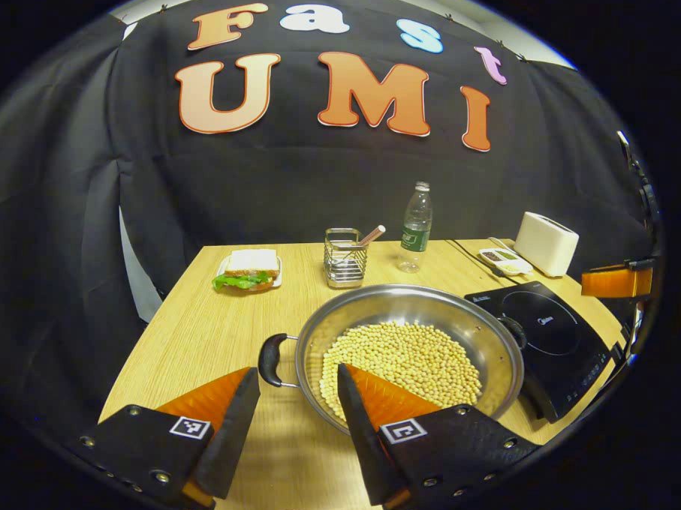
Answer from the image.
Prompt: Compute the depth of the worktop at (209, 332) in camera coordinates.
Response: 0.322 meters

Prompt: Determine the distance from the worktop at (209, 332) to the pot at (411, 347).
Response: 0.311 meters

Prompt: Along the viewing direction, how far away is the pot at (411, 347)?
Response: 0.315 meters

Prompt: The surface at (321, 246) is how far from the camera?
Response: 0.680 meters

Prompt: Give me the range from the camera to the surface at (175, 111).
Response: 0.449 meters

